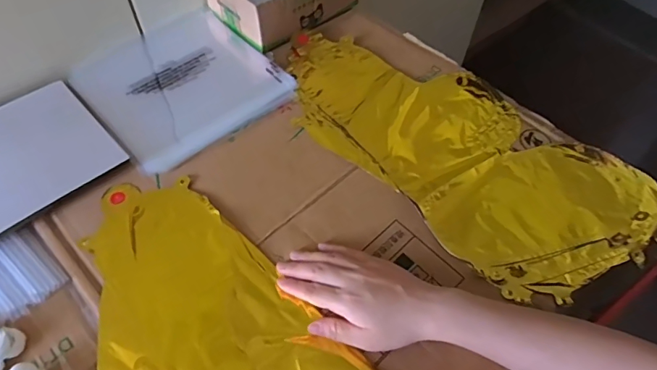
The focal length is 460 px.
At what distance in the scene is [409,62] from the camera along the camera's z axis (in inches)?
25.64

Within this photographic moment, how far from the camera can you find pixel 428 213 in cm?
48.8

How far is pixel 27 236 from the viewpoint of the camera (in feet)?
1.505

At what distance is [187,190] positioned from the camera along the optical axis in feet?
1.608

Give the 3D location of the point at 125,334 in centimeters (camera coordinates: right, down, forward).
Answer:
(-17.9, 13.2, 40.5)

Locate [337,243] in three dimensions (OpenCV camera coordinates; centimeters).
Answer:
(1.0, 6.0, 47.3)

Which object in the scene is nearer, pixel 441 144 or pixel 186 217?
pixel 186 217

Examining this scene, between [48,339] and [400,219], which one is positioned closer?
[48,339]

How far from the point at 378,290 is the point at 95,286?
265 millimetres

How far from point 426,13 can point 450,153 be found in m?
0.909

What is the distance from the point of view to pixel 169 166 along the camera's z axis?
520 millimetres

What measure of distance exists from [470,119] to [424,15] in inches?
33.59

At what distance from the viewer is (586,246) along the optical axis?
487mm

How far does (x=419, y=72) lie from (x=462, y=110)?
0.100 metres

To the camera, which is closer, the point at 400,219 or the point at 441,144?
the point at 400,219

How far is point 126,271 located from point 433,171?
1.100ft

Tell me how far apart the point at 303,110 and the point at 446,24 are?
94.5cm

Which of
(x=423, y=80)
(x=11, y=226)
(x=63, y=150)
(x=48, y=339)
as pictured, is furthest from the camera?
(x=423, y=80)

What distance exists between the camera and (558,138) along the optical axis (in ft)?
1.868

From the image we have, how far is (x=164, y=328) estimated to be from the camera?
40.8 cm

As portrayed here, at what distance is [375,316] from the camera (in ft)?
1.267

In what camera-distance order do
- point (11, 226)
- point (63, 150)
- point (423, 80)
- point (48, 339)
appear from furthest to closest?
1. point (423, 80)
2. point (63, 150)
3. point (11, 226)
4. point (48, 339)

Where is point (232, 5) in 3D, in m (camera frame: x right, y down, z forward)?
(-0.125, -0.234, 0.610)
